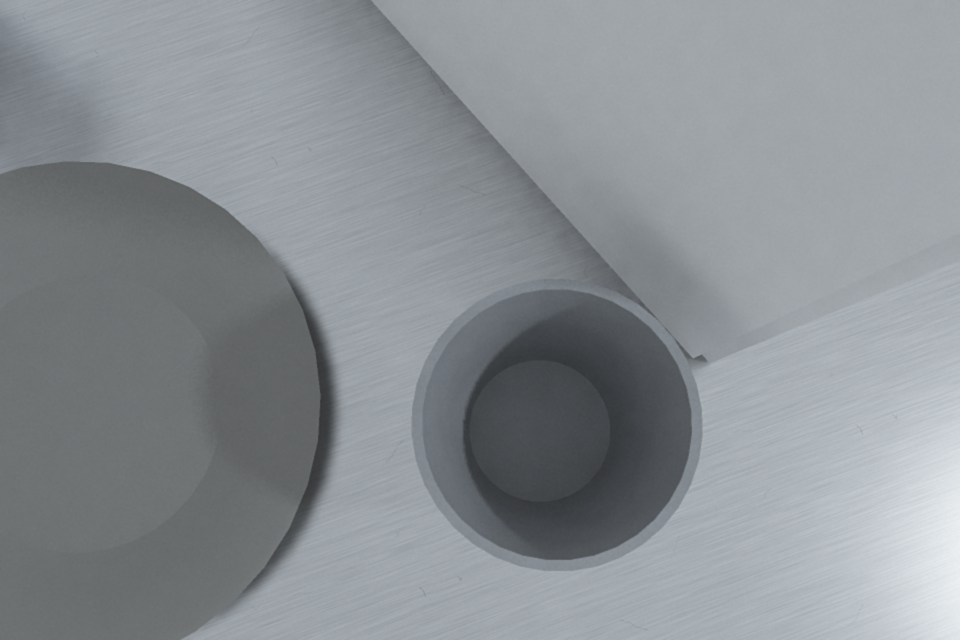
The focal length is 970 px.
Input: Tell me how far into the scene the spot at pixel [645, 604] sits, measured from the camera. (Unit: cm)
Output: 34.7
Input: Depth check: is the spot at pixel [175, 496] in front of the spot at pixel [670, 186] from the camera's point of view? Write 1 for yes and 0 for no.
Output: 0
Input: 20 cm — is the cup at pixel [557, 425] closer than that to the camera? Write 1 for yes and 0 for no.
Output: 0
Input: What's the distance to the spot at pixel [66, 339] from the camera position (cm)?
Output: 35.7
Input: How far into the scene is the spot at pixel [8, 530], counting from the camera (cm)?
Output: 34.7
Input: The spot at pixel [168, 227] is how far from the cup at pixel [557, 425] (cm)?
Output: 15.8
